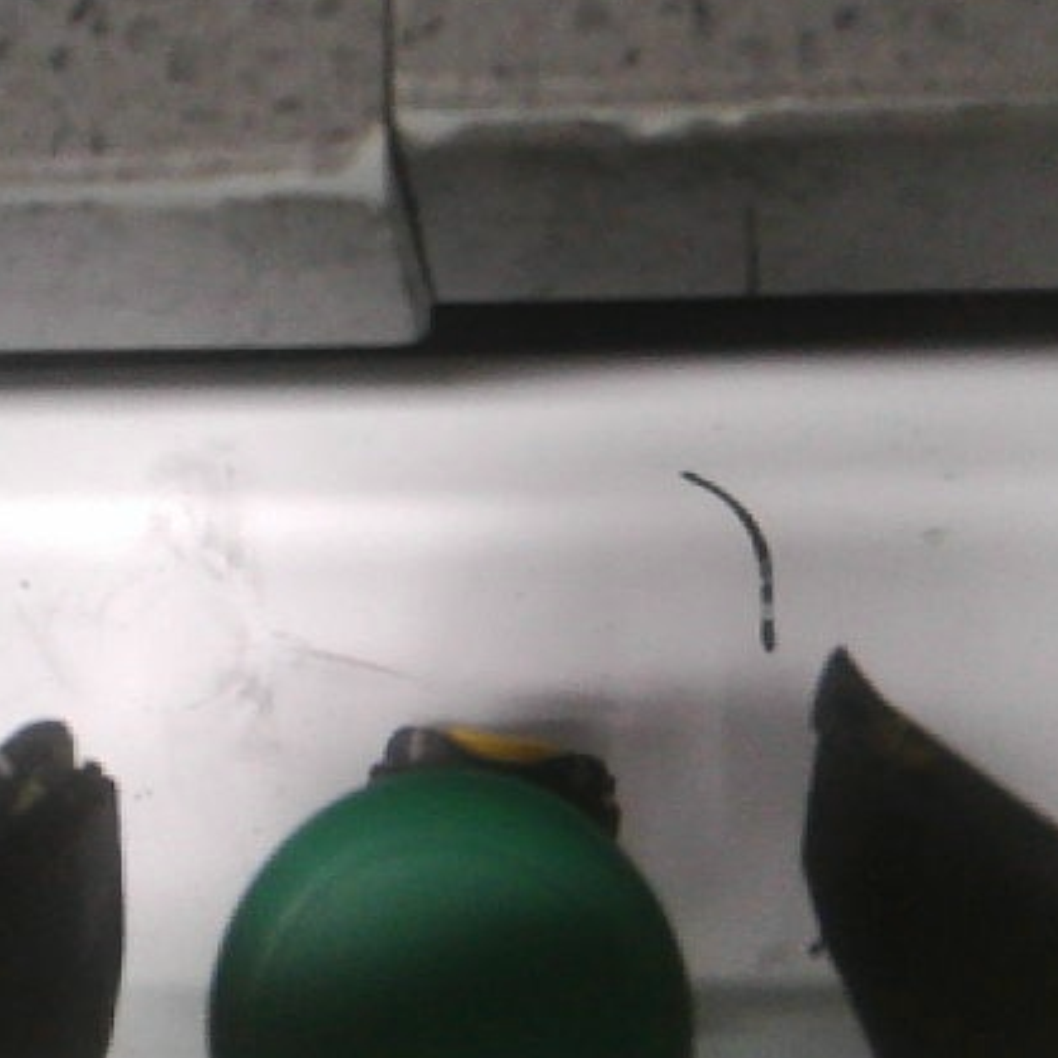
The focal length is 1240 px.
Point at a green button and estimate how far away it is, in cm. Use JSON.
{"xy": [451, 963], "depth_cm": 9.9}
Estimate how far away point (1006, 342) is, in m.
0.185
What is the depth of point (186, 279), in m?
0.120
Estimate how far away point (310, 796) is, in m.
0.180
